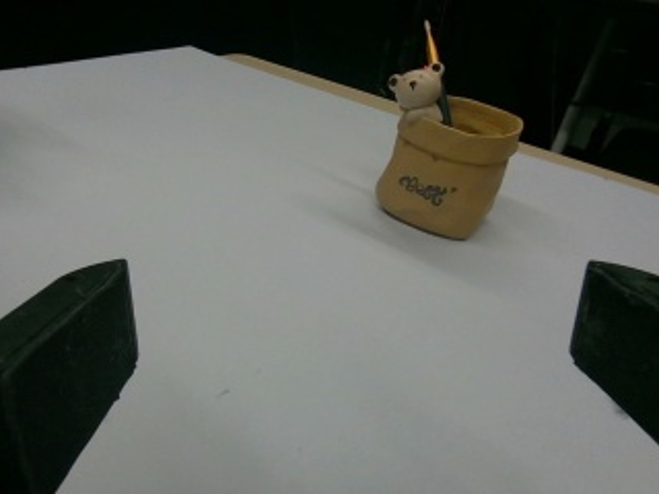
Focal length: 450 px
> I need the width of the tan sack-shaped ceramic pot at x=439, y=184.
About 7.3cm.
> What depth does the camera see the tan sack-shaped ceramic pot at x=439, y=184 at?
About 28.8cm.
